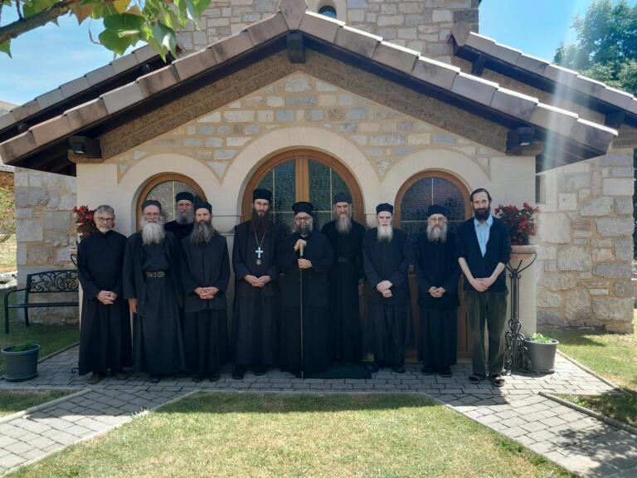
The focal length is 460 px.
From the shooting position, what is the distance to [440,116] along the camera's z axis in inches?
232

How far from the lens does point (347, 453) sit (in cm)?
357

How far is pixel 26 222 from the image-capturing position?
8.83 m

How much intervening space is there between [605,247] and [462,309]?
377 centimetres

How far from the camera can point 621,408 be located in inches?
176

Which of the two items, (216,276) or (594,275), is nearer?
(216,276)

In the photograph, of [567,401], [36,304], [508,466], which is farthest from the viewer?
[36,304]

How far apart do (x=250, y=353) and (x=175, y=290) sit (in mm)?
1148

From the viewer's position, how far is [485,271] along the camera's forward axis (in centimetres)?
522

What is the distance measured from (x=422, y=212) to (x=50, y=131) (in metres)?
4.67

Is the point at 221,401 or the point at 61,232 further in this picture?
the point at 61,232

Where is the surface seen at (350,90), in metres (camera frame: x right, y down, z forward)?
(0.41, -1.93, 5.96)

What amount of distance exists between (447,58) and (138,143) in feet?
18.6

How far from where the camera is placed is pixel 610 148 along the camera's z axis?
7848 millimetres

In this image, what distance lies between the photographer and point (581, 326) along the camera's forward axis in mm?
8109

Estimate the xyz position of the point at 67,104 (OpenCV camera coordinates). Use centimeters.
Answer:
(-448, -239, 822)

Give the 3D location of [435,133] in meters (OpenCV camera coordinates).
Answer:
(1.51, -1.36, 5.92)

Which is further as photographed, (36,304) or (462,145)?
(36,304)

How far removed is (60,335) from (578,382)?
7.89 metres

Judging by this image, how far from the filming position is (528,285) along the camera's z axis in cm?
566

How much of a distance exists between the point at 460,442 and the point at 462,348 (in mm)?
2392

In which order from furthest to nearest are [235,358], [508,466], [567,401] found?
[235,358]
[567,401]
[508,466]

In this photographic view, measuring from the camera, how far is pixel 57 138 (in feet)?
17.8
